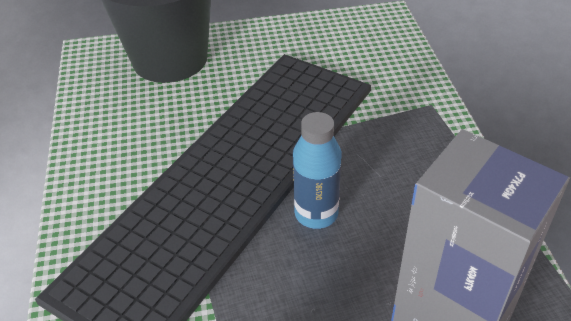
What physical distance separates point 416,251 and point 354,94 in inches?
14.00

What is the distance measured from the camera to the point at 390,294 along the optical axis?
0.598m

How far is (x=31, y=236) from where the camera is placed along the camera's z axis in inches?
72.03

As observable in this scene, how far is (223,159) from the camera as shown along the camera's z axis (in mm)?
703

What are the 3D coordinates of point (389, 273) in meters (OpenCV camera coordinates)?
(0.101, 0.109, 0.614)

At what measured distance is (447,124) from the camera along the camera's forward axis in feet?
2.484

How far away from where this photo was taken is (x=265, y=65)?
0.846 metres

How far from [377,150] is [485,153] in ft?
0.994

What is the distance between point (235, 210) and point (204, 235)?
0.043 meters

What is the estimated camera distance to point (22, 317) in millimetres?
1650

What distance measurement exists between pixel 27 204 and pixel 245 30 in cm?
127.7

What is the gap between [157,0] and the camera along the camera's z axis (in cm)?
72.5

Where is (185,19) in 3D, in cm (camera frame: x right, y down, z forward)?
(-11.9, -16.8, 75.2)

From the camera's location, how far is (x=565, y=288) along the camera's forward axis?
59.6 centimetres
